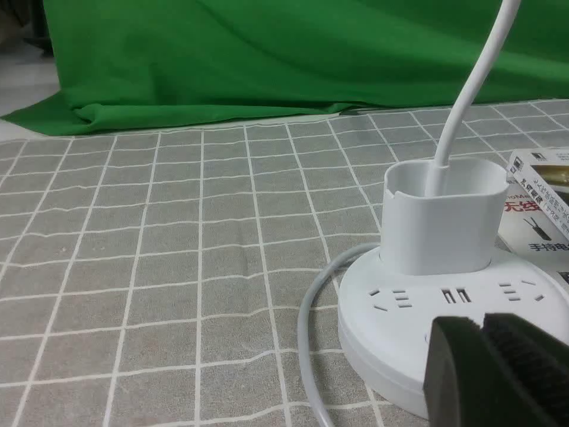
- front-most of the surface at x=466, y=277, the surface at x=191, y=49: The surface at x=466, y=277
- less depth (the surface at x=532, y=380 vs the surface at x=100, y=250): The surface at x=532, y=380
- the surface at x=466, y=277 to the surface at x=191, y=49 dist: 0.484 meters
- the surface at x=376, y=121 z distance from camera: 0.669 meters
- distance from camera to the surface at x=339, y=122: 0.669 meters
